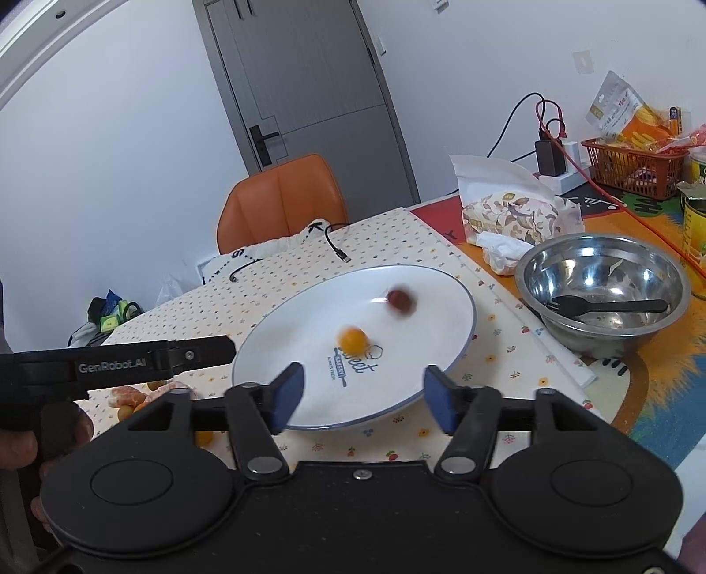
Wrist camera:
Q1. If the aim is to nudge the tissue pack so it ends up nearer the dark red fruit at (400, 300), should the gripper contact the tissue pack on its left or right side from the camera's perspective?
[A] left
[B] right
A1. [B]

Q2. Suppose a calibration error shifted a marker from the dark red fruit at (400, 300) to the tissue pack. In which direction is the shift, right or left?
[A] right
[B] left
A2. [A]

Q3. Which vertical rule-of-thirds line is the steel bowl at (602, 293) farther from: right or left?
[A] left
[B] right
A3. [A]

